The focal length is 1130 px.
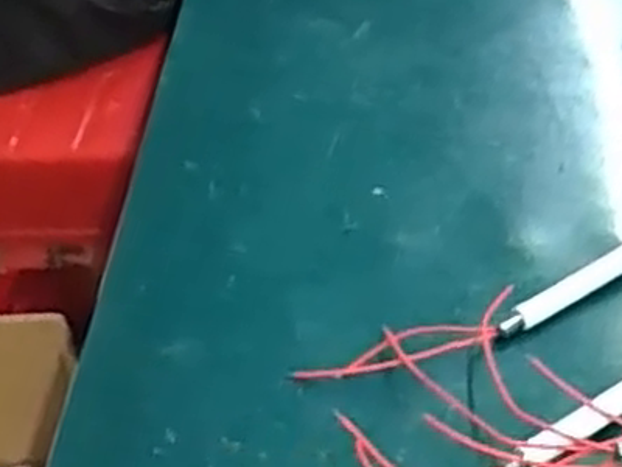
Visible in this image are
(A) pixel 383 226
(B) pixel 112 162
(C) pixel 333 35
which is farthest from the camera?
(B) pixel 112 162

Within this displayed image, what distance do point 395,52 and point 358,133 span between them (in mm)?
59

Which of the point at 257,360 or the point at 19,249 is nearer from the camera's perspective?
the point at 257,360

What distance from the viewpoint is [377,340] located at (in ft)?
1.156

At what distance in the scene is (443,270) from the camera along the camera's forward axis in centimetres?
38.0

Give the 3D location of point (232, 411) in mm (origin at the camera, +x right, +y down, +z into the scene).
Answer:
(-23, 53, 341)

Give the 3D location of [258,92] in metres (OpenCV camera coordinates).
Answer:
(-0.022, -0.058, 0.471)

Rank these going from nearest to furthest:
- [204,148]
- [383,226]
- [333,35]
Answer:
[383,226]
[204,148]
[333,35]

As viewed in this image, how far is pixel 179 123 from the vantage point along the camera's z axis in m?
0.459

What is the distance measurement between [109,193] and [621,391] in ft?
1.908

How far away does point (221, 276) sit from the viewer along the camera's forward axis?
38.9 cm

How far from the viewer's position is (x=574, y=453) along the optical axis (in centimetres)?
30.8

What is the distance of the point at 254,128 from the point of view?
1.481ft

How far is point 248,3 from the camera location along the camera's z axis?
52.6cm

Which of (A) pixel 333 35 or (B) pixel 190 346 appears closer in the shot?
(B) pixel 190 346

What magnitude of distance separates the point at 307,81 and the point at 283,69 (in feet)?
0.046

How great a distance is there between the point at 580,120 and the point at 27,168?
0.520 meters

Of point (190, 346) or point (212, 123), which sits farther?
point (212, 123)

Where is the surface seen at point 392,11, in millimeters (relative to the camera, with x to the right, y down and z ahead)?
(37, -100, 509)

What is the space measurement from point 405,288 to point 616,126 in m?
0.122

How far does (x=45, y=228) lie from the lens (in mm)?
877

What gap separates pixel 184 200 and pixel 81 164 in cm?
44.8

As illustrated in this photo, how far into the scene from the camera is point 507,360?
0.352 m
